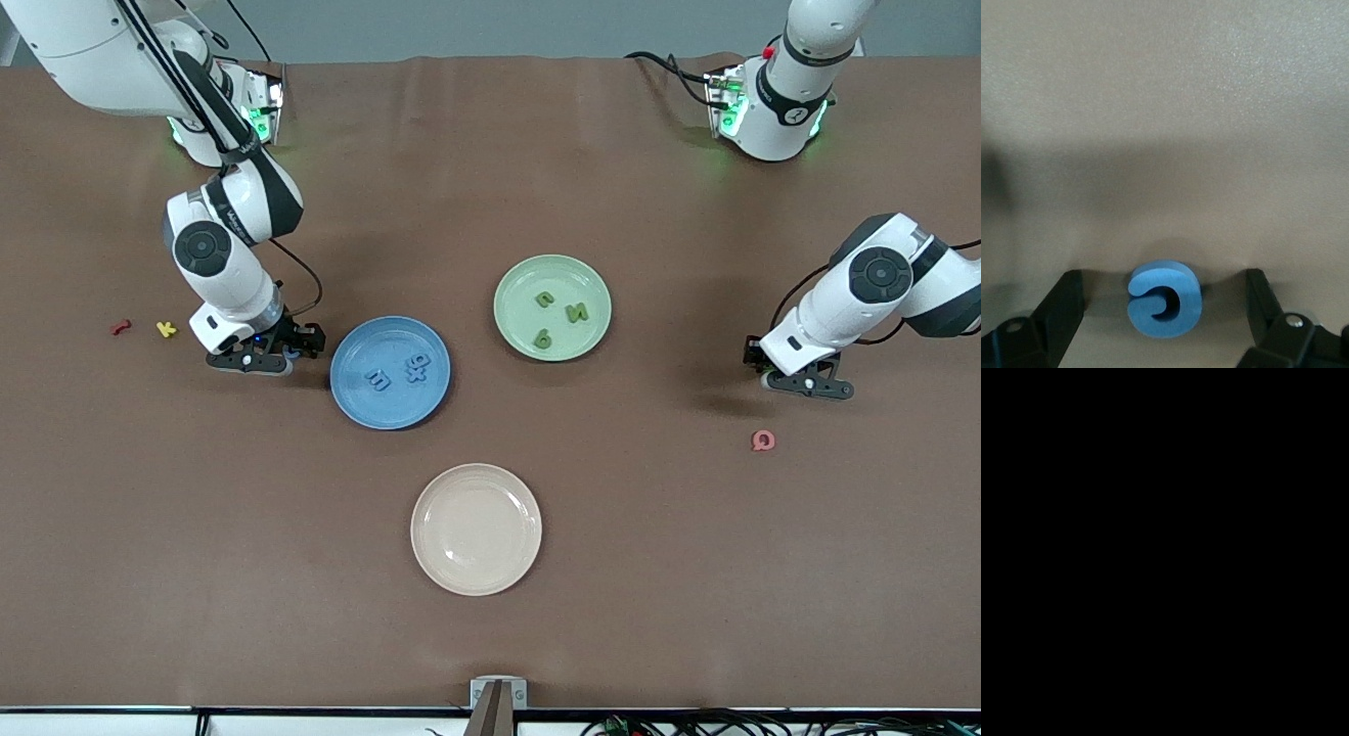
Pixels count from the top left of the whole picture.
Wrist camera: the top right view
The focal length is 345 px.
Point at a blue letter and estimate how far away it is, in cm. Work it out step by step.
Position in the image: (1164, 299)
Opposite edges: (1165, 260), (1165, 338)
Size in pixels = 338 - 260 = 78 px
Actual size ≈ 3.3 cm
Depth = focal length · actual size / size in pixels = 345 · 3.3 / 78 = 14.6 cm
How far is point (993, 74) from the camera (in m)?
0.137
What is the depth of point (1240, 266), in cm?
14.6
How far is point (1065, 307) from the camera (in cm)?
13.2
